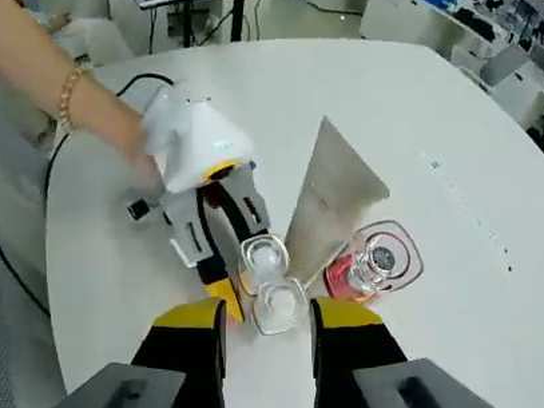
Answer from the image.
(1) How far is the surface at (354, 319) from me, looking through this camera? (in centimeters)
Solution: It's about 9.7 centimeters away.
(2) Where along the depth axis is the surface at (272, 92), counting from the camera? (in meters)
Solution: 0.491 meters, roughly.
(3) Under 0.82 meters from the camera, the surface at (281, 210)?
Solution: Yes
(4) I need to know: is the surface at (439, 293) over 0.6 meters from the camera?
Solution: No
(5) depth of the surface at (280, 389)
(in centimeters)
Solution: It's 22.9 centimeters away.
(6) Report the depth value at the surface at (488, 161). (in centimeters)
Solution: Close to 48.2 centimeters.
